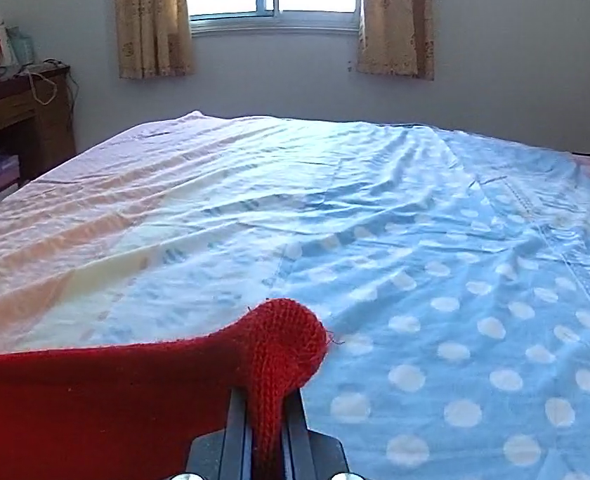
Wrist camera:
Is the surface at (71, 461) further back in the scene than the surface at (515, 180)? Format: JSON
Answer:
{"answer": false}
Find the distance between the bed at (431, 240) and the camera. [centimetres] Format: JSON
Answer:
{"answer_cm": 54.8}
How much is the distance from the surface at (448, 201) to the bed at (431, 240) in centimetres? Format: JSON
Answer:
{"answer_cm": 16.5}
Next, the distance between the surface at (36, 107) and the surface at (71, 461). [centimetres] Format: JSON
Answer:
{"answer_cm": 222.2}
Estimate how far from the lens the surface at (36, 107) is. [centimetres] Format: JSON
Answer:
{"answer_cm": 183.1}
